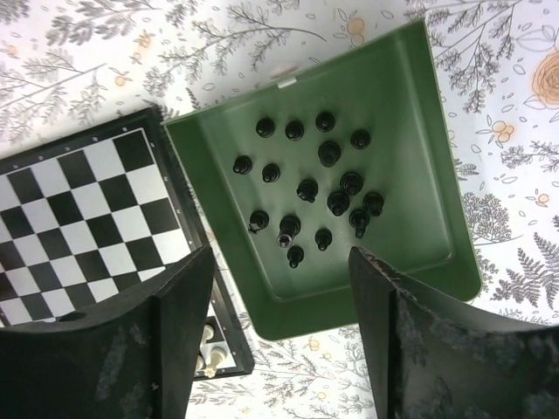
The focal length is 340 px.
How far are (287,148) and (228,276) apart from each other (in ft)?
0.465

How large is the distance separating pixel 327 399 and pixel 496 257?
0.231 meters

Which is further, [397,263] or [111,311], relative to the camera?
[397,263]

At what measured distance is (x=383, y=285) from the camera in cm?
10.2

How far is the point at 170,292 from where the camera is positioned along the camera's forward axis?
0.096 metres

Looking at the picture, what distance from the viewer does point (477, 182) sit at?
282 mm

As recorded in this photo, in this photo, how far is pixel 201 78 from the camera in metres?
0.291

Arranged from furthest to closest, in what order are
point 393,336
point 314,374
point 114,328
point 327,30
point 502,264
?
1. point 314,374
2. point 502,264
3. point 327,30
4. point 393,336
5. point 114,328

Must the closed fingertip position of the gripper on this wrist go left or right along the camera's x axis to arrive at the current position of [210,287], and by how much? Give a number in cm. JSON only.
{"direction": "left", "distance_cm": 3.0}

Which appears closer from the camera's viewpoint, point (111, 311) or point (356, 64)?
point (111, 311)

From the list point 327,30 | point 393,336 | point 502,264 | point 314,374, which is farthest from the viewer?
point 314,374

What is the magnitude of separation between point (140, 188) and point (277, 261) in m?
0.145

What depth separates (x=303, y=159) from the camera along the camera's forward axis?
297mm

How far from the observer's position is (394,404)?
9.2 centimetres

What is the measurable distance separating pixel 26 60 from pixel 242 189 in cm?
23.0

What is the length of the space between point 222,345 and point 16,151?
0.287 meters

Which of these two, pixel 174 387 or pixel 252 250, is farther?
pixel 252 250

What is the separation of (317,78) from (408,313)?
0.234 m

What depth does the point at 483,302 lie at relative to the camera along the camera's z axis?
31.3cm

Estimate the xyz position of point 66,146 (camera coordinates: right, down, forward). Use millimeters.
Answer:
(-199, -62, 311)

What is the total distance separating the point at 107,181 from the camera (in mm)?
316

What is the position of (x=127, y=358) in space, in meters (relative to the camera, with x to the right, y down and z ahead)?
(-0.032, 0.030, 0.070)

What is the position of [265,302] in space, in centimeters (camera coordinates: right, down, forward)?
(-1.7, 8.5, 32.4)

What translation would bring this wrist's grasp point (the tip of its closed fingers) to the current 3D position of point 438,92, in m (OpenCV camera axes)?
(0.099, -0.095, 0.063)

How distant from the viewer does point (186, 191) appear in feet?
1.040

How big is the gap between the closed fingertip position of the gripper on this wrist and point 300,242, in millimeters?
173

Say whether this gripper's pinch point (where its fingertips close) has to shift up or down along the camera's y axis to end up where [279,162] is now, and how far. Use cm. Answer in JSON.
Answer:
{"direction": "up", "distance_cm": 6.4}
